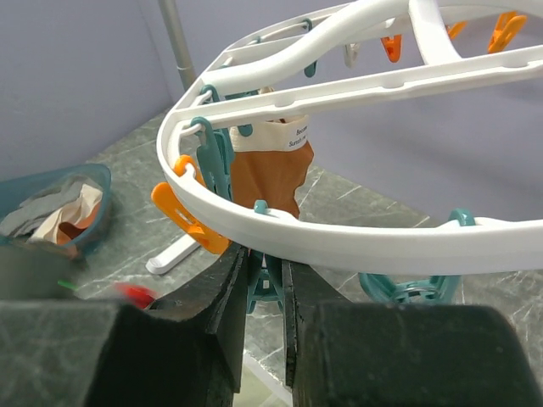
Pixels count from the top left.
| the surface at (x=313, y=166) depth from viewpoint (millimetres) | 771 |
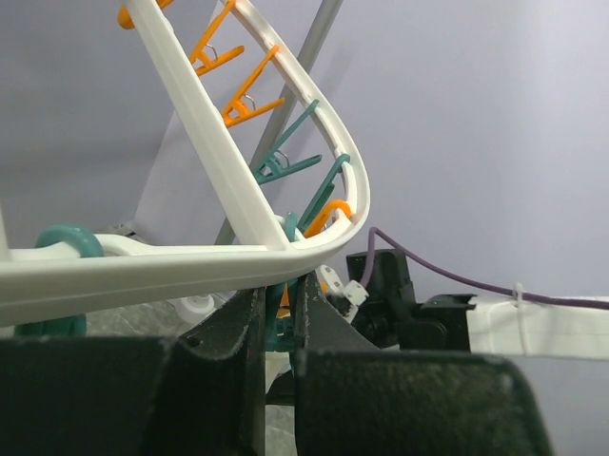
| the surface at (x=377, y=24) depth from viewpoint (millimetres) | 539 |
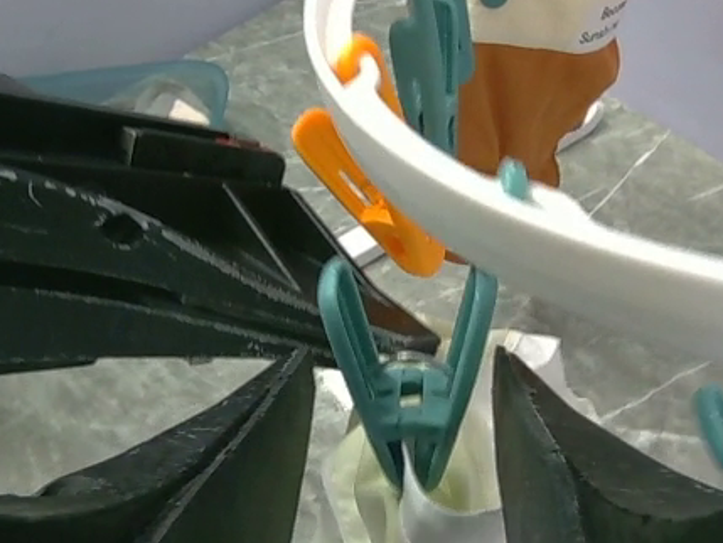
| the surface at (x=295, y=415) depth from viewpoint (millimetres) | 131 |
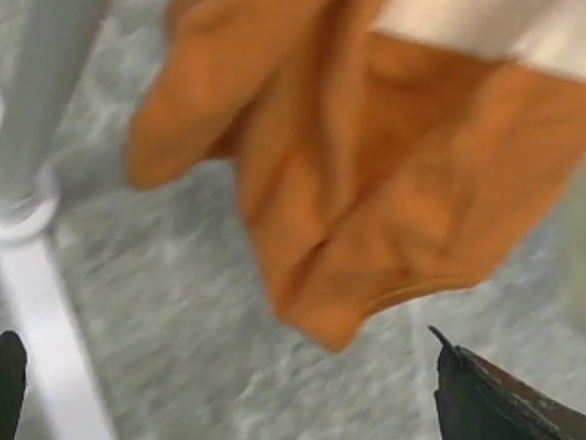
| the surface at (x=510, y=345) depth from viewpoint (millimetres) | 560 |
